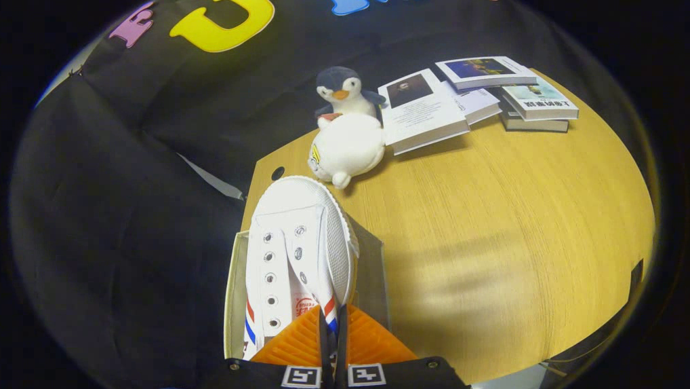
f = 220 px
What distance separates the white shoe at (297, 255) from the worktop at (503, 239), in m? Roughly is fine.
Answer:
0.32 metres
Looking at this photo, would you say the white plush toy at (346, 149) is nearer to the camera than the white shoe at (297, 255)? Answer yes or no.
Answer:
no
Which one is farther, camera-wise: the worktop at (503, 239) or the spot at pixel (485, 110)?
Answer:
the spot at pixel (485, 110)
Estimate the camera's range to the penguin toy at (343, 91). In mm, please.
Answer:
445 millimetres
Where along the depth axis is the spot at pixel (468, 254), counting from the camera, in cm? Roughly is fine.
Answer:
30 centimetres
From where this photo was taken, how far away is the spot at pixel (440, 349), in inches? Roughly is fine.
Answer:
9 inches
